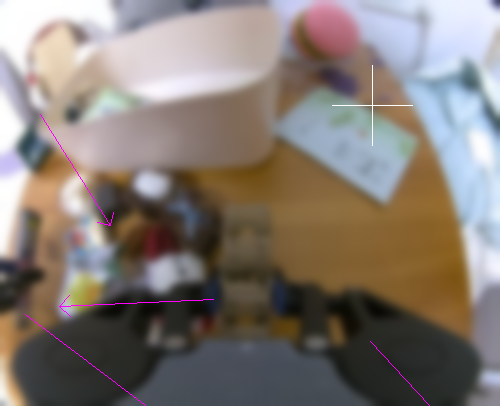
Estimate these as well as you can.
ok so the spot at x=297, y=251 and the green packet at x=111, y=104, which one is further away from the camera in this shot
The green packet at x=111, y=104
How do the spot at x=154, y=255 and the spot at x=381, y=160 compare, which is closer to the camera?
The spot at x=154, y=255
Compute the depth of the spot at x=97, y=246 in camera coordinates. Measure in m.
Approximately 0.220 metres
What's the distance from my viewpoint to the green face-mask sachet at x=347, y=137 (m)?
Approximately 0.259 metres
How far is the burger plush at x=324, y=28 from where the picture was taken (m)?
Approximately 0.238 metres
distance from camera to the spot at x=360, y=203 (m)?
Approximately 0.226 metres
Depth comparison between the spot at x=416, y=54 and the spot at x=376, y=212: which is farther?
The spot at x=416, y=54
